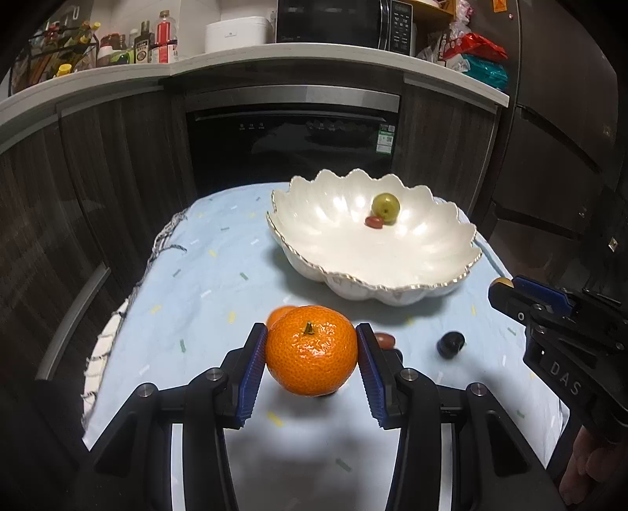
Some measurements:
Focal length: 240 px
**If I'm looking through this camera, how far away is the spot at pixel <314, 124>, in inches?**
21.7

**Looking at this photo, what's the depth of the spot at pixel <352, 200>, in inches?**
15.8

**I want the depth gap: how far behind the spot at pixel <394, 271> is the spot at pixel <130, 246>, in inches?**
6.0

